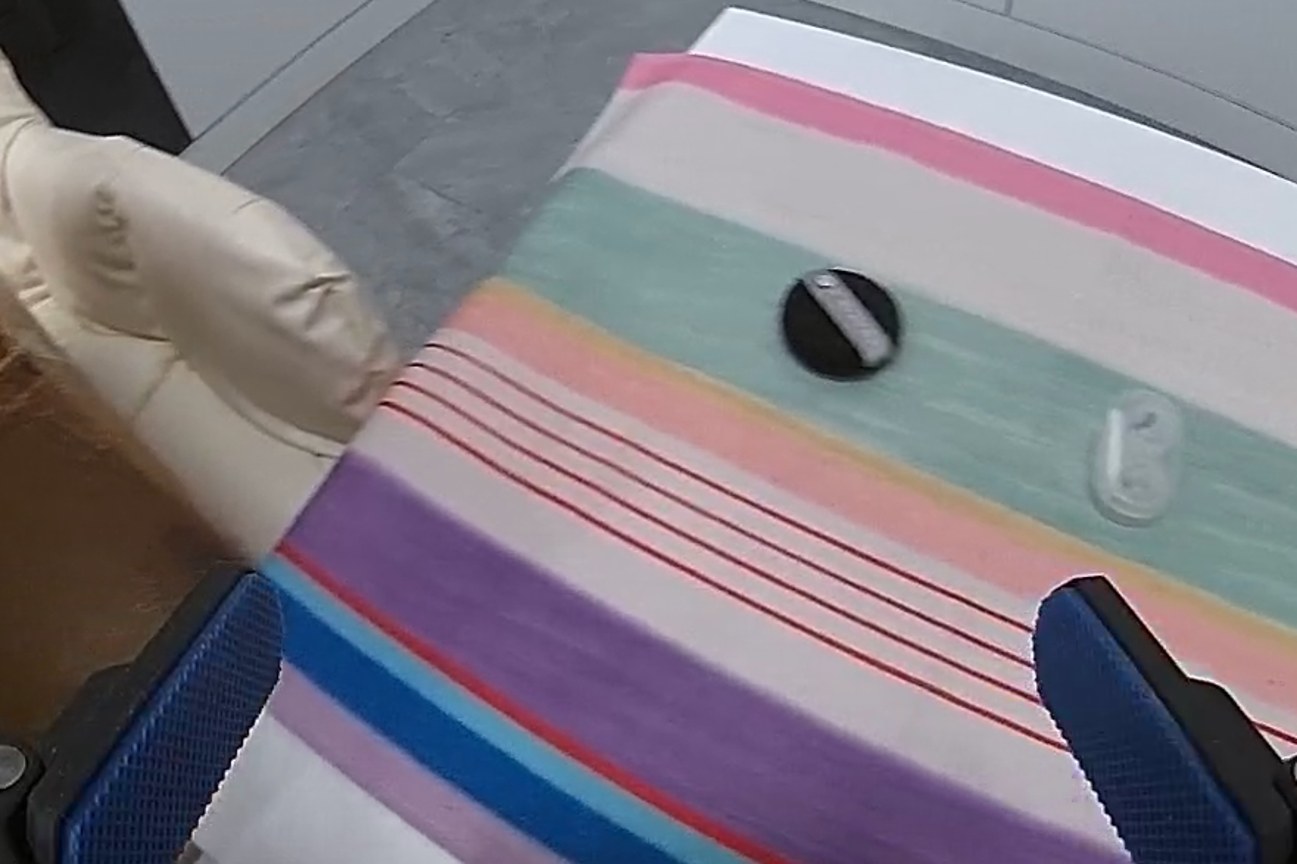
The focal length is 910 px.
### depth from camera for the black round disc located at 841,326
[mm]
Roughly 381 millimeters.

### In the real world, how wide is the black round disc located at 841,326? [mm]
Roughly 53 millimeters.

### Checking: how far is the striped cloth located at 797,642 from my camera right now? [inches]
Roughly 12.3 inches.

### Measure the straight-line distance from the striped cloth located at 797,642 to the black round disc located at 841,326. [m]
Roughly 0.136 meters.

